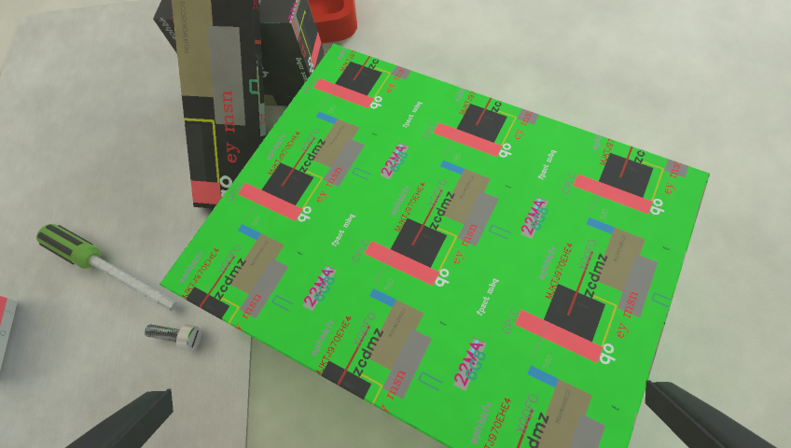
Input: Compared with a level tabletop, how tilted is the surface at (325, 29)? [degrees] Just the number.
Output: 90
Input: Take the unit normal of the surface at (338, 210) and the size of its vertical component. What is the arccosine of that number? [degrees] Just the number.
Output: 0
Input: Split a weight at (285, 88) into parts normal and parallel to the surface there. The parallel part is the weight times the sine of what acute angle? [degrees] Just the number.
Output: 90
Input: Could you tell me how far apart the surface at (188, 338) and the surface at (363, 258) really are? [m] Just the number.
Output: 0.139
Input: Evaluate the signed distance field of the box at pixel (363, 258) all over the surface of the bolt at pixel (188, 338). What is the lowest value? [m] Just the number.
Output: 0.019
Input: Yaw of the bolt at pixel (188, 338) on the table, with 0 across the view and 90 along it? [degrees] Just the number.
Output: 10
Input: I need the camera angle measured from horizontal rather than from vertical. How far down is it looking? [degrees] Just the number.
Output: 65
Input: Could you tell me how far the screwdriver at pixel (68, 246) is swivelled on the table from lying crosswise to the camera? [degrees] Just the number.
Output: 28
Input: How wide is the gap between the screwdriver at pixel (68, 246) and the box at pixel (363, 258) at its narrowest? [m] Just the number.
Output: 0.038
